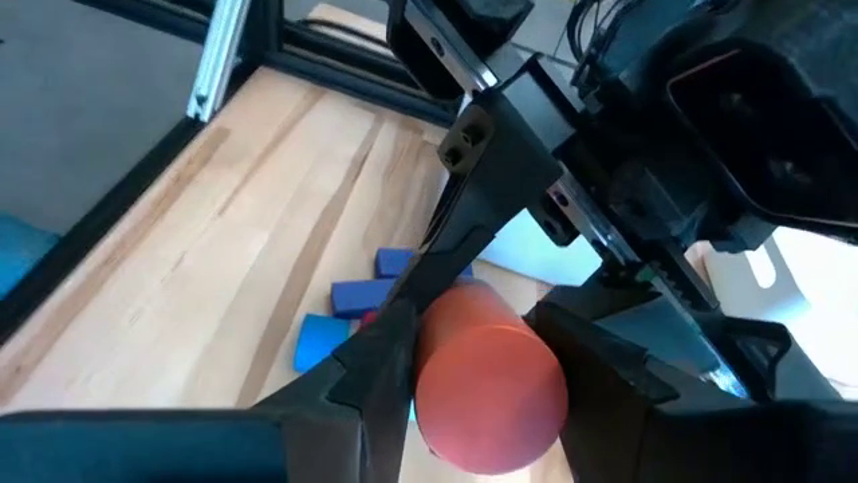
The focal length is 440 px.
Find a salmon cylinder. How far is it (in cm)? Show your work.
Position in the image: (489, 393)
Opposite edges: (425, 441), (533, 332)
Size in the image = √((533 − 425)² + (441 − 332)²) = 153 px
Physical size ≈ 2.9 cm
Depth = focal length × physical size ÷ size in the image = 440 × 2.9 ÷ 153 = 8.3 cm
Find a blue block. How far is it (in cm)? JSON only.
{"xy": [323, 334], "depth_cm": 28.3}
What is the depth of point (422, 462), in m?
0.268
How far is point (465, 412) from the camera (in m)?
0.081
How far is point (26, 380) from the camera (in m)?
0.239
